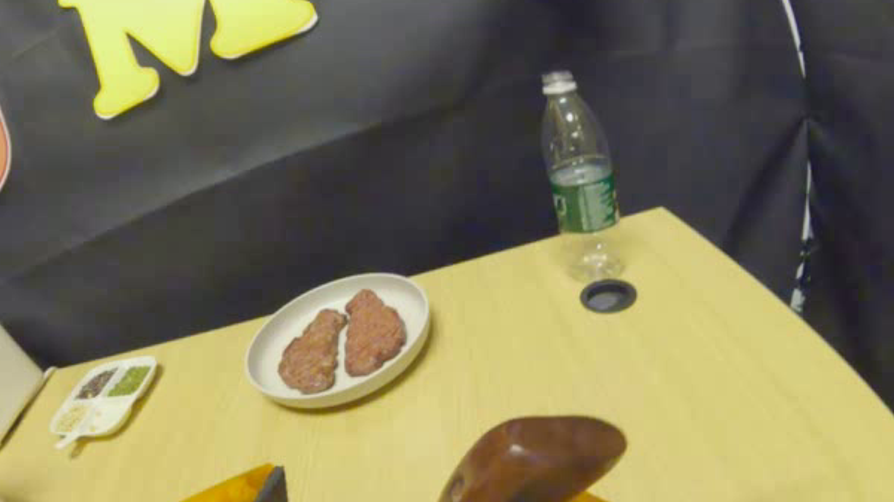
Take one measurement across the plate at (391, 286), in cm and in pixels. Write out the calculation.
Physical span ≈ 19.3 cm
Edge pixels: (251, 380), (428, 304)
Span in the image = √((428 - 251)² + (380 - 304)²) = 193 px
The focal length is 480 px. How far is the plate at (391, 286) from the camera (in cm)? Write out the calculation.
Distance from the camera = focal length · physical span / span in the image = 480 · 19.3 / 193 = 48.0 cm
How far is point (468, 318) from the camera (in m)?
0.448
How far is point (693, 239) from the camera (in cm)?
41.6
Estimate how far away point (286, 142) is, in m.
0.592
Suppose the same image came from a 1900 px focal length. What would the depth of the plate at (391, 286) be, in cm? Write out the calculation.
Distance from the camera = focal length · physical span / span in the image = 1900 · 19.3 / 193 = 190.0 cm
